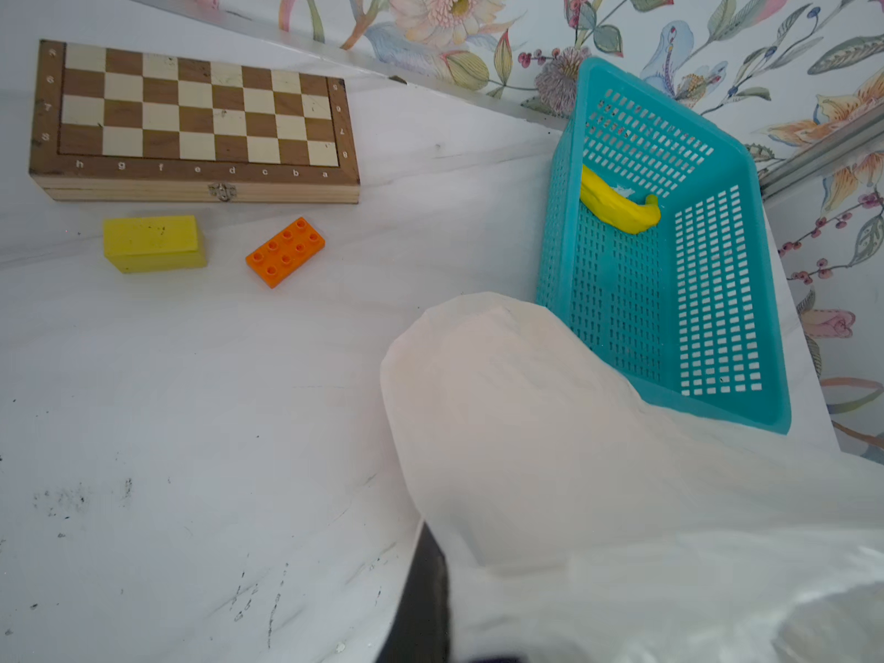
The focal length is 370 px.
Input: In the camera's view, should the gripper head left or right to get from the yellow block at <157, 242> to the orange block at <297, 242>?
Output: right
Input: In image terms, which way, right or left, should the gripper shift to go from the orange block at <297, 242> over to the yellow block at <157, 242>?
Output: left
